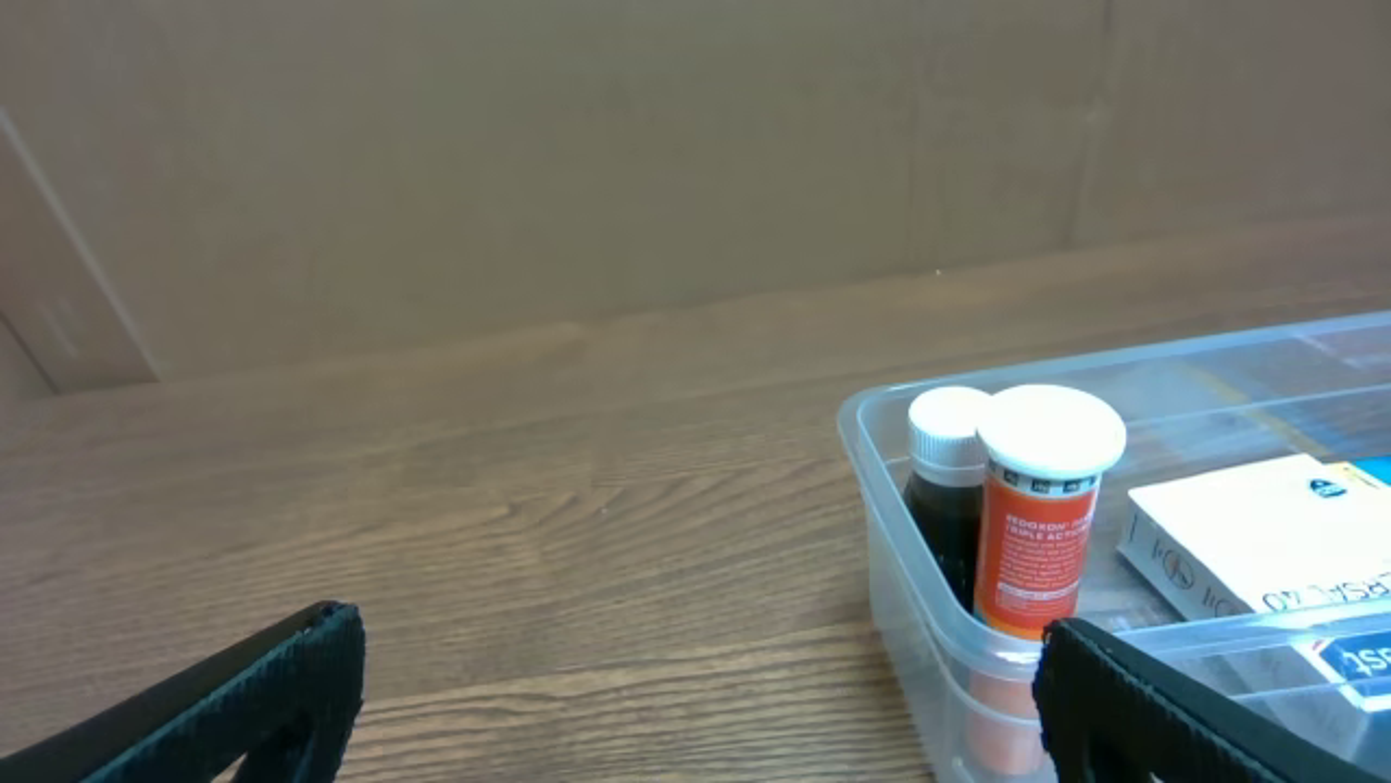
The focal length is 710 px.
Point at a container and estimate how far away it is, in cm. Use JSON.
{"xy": [1239, 399], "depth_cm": 28.3}
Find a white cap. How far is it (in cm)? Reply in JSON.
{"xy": [944, 412], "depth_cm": 22.4}
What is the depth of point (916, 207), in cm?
58.9
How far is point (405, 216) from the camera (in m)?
0.550
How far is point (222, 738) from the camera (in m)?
0.069
